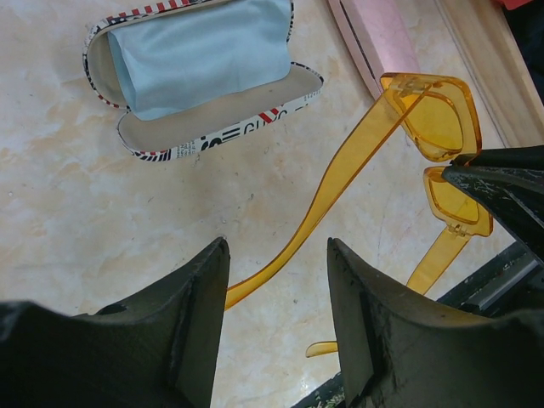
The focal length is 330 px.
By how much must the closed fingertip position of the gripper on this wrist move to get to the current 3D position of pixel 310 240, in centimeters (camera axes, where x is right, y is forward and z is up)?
(3.1, 15.6, -1.3)

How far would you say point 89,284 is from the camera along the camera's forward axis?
0.738ft

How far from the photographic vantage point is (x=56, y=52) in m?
0.22

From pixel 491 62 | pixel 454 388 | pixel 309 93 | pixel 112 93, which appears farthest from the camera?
pixel 491 62

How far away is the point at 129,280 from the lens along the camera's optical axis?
0.24m

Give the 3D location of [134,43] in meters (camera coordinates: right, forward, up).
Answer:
(-0.086, 0.201, 0.098)

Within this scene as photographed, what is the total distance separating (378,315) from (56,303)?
0.734 ft

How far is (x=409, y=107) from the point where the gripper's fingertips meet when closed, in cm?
8.9

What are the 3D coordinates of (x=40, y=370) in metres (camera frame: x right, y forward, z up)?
(-0.027, 0.038, -0.019)

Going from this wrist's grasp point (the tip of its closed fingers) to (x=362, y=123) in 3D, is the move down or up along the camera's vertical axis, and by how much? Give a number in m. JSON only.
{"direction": "up", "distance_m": 0.056}

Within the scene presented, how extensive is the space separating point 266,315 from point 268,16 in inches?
9.50

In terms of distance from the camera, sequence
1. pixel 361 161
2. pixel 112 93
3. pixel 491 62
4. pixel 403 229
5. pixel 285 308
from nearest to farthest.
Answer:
pixel 361 161 → pixel 112 93 → pixel 285 308 → pixel 403 229 → pixel 491 62

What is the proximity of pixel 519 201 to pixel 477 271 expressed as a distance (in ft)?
0.95

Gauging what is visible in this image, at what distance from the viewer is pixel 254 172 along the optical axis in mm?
282

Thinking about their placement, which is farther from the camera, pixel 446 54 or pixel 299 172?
pixel 446 54

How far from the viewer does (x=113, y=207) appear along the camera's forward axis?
0.763 feet

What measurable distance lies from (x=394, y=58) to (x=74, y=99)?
0.885 feet

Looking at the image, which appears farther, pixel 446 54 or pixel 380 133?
pixel 446 54

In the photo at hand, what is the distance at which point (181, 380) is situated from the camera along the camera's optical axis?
0.259ft

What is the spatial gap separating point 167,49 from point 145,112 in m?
0.04

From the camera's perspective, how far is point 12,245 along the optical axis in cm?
20.6

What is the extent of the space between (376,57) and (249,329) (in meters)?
0.27

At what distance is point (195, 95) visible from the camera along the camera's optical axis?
242 mm

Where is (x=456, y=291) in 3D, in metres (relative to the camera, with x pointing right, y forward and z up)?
(0.217, 0.396, -0.105)

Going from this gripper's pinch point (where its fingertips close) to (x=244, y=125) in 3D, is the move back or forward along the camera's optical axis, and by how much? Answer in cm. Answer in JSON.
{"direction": "forward", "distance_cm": 7.6}

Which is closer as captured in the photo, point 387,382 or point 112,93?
point 387,382

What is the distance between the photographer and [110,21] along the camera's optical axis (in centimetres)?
18.8
